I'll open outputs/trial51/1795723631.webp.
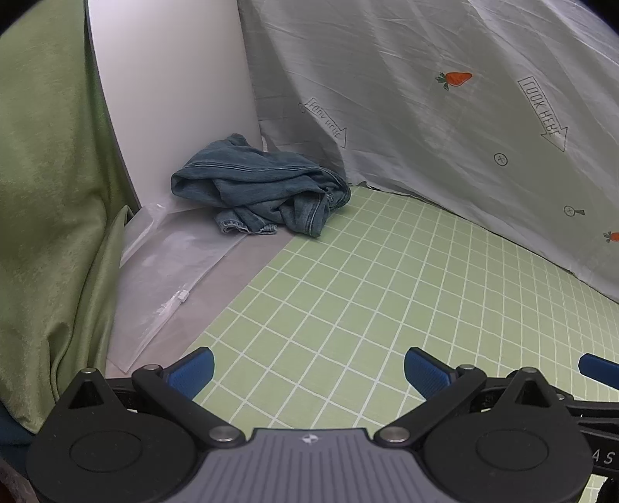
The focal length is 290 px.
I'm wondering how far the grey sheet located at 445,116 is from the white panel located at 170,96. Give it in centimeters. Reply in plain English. The actual distance between the white panel located at 170,96 and the grey sheet located at 445,116 is close to 52.6 centimeters.
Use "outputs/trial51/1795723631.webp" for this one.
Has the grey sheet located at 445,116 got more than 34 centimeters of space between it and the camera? Yes
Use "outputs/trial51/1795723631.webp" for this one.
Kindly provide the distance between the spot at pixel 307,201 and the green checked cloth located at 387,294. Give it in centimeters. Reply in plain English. The spot at pixel 307,201 and the green checked cloth located at 387,294 are 20.7 centimeters apart.
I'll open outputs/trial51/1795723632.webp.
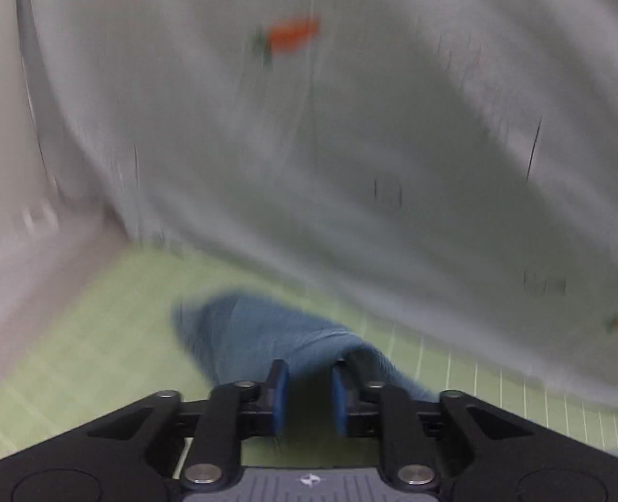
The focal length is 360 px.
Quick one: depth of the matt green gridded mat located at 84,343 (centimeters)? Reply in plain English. Measured from the camera, the matt green gridded mat located at 84,343 is 30.7 centimeters away.
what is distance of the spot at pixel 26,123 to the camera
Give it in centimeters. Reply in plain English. In this image, the depth of the spot at pixel 26,123 is roughly 43.6 centimeters.
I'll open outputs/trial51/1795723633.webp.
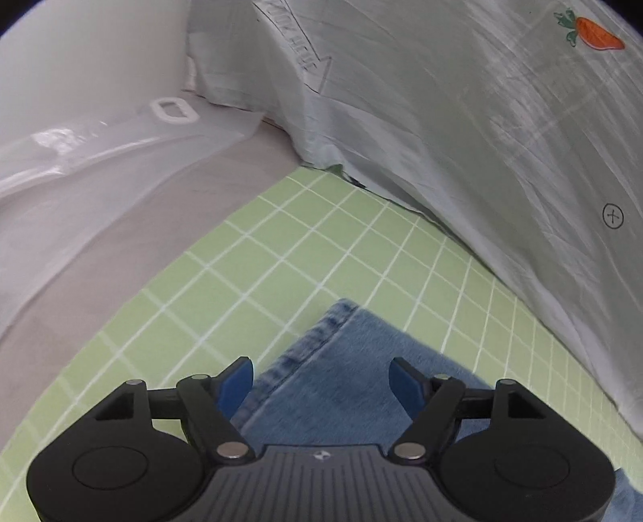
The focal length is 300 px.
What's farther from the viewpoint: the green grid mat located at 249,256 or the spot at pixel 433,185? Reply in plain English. Between the green grid mat located at 249,256 and the spot at pixel 433,185, the greater distance from the camera belongs to the spot at pixel 433,185.
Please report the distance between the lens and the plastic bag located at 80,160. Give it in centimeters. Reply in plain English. The plastic bag located at 80,160 lies at roughly 21.9 centimeters from the camera.
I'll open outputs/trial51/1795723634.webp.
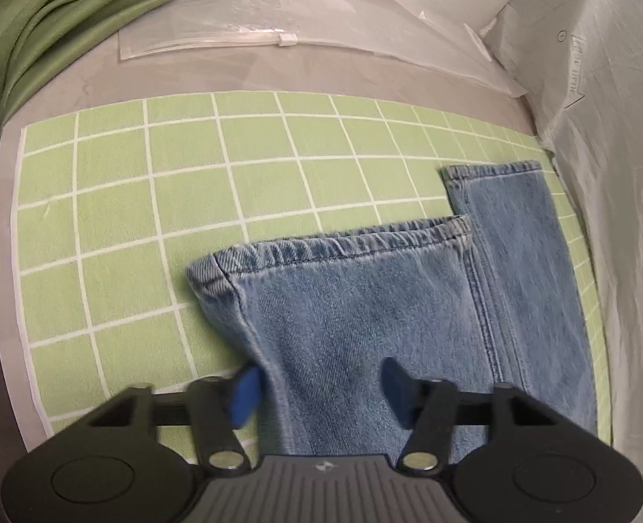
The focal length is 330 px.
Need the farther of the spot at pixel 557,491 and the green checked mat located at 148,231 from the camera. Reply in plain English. Between the spot at pixel 557,491 and the green checked mat located at 148,231, the object deeper in the scene is the green checked mat located at 148,231.
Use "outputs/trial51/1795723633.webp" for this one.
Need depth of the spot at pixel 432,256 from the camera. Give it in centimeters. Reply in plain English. The spot at pixel 432,256 appears at a camera distance of 29.1 centimeters.
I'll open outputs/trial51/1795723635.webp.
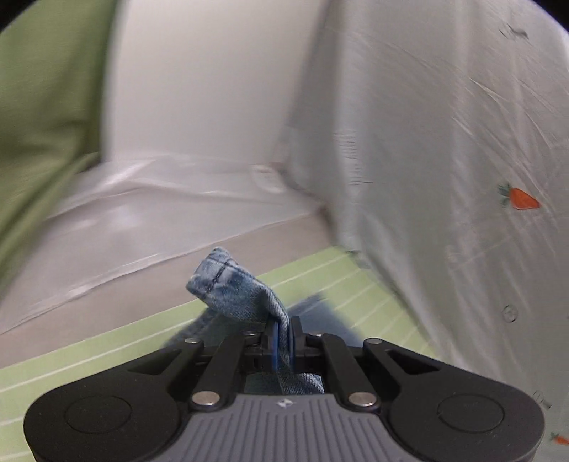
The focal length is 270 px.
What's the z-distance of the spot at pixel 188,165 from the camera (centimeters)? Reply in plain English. Relative to the camera, the spot at pixel 188,165 sits at a depth of 43.8 centimeters.
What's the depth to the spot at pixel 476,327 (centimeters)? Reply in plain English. The estimated depth of the spot at pixel 476,327 from the camera is 35.6 centimeters.
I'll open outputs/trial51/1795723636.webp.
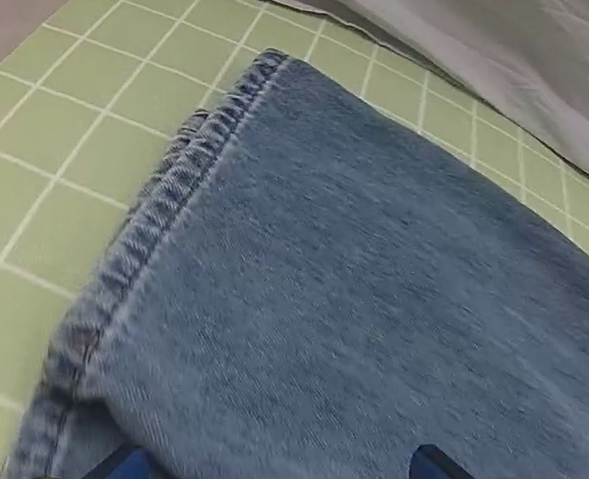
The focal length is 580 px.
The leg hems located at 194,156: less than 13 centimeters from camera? No
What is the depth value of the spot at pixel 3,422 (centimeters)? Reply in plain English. The camera is separated from the spot at pixel 3,422 by 16.4 centimeters.
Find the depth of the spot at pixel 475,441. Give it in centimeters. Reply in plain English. The spot at pixel 475,441 has a depth from the camera of 20.9 centimeters.
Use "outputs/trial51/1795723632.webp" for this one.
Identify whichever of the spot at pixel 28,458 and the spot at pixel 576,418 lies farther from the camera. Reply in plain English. As for the spot at pixel 28,458 and the spot at pixel 576,418, the farther away is the spot at pixel 576,418.
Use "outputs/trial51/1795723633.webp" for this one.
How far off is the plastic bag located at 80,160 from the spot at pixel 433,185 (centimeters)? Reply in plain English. The distance separating the spot at pixel 433,185 and the plastic bag located at 80,160 is roughly 38.8 centimeters.
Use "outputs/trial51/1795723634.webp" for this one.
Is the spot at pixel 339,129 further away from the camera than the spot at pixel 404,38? No
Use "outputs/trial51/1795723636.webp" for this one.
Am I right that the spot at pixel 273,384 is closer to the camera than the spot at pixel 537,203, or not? Yes
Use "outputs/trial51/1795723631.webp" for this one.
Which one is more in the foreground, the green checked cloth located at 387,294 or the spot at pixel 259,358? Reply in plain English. Of the spot at pixel 259,358 and the green checked cloth located at 387,294, the one nearer the lens is the spot at pixel 259,358.
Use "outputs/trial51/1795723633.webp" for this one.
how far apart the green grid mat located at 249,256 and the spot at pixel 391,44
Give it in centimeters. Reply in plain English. The distance separating the green grid mat located at 249,256 and the spot at pixel 391,44 is roughly 25.1 centimeters.
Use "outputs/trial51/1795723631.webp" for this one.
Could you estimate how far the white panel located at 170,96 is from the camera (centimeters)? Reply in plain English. The depth of the white panel located at 170,96 is 41.3 centimeters.
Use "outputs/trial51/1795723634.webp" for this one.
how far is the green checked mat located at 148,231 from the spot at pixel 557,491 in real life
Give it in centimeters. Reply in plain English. The actual distance between the spot at pixel 557,491 and the green checked mat located at 148,231 is close to 19.3 centimeters.
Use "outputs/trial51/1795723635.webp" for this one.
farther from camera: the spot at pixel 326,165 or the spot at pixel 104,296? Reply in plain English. Comparing how far the spot at pixel 326,165 and the spot at pixel 104,296 are from the camera, the farther is the spot at pixel 326,165.
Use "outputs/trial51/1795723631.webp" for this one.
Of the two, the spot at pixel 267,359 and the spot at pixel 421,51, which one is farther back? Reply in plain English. As for the spot at pixel 267,359 and the spot at pixel 421,51, the farther away is the spot at pixel 421,51.
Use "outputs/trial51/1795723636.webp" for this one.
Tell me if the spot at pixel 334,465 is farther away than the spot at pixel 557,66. No
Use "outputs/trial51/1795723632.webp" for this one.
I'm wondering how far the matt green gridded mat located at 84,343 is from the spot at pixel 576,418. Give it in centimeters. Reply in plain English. Straight-line distance, the spot at pixel 576,418 to the matt green gridded mat located at 84,343: 58.5 centimeters.
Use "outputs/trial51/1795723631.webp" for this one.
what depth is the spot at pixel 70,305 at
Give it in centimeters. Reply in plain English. Measured from the camera, the spot at pixel 70,305 is 30.1 centimeters away.
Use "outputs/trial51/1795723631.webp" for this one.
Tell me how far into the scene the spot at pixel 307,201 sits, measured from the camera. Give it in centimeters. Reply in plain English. The depth of the spot at pixel 307,201 is 47.6 centimeters.
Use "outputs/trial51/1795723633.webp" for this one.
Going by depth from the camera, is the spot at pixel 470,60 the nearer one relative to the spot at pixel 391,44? Yes
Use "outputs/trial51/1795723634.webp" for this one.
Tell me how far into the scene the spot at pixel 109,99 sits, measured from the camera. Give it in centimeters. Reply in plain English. The z-distance from the camera to the spot at pixel 109,99 is 16.7 centimeters.
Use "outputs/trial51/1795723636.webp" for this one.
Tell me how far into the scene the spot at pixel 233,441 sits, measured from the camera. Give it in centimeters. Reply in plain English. The estimated depth of the spot at pixel 233,441 from the camera is 17.8 centimeters.
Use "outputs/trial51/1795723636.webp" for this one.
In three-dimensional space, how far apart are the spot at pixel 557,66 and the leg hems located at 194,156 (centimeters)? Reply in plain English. The direct distance between the spot at pixel 557,66 and the leg hems located at 194,156 works out to 26.1 centimeters.
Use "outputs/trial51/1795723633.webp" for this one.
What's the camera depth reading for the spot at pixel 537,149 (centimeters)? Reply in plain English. The spot at pixel 537,149 sits 20.2 centimeters from the camera.
